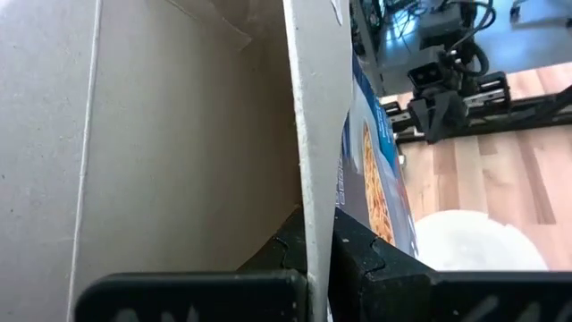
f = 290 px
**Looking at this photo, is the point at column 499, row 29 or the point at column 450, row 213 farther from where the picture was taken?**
the point at column 499, row 29

